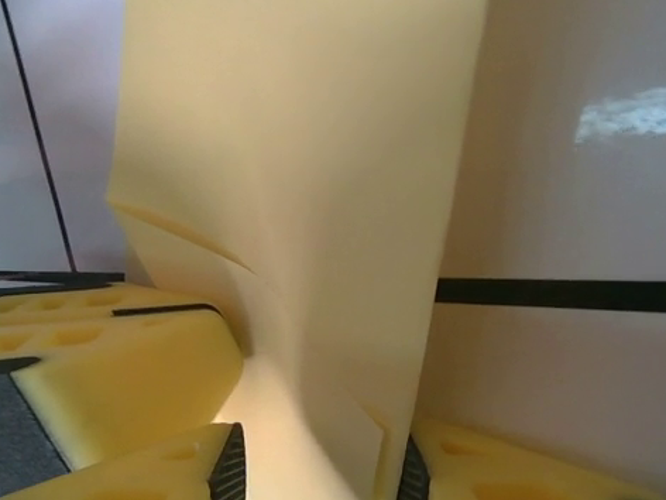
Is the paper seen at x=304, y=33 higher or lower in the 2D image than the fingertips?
The paper seen at x=304, y=33 is higher in the 2D image.
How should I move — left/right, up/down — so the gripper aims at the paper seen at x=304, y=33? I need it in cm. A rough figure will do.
Move 0 cm left and 6 cm up to align with the paper seen at x=304, y=33.
